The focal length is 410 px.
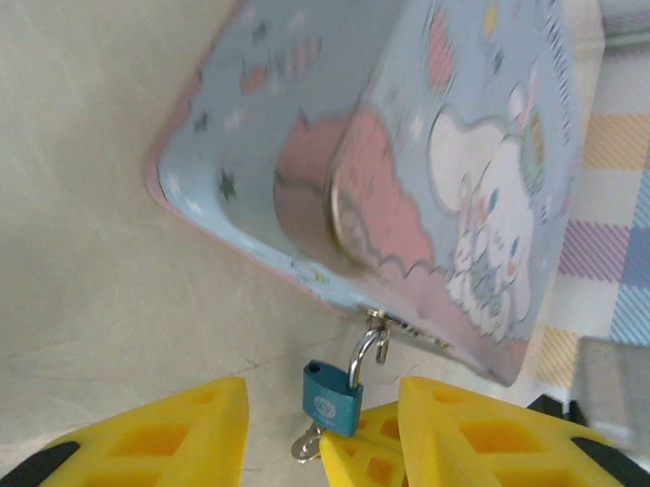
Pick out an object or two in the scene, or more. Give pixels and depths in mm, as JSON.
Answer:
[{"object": "pastel-blue cartoon box", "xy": [409, 162], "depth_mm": 84}, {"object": "padlock", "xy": [331, 399], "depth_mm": 157}]

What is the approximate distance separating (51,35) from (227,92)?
0.04 m

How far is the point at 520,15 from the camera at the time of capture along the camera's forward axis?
0.371 feet

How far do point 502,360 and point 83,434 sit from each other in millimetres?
159

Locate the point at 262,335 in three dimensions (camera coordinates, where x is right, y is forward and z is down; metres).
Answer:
(-0.025, 0.163, 0.037)

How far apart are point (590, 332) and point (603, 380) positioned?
0.60 metres

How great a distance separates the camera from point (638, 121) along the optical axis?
0.62 m

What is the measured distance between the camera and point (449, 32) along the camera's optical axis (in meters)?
0.09

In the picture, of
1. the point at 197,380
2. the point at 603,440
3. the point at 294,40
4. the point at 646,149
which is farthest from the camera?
the point at 646,149

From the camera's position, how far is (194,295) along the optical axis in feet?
0.45

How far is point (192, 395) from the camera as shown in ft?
0.26

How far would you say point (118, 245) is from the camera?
114mm

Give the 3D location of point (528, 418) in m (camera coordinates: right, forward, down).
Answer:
(0.035, 0.069, 0.030)

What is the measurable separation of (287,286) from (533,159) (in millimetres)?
105

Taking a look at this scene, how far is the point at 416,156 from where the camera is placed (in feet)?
0.28

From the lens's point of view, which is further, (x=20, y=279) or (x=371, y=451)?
(x=371, y=451)

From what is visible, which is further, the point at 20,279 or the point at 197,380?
the point at 197,380

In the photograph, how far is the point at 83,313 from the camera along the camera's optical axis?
0.11 metres
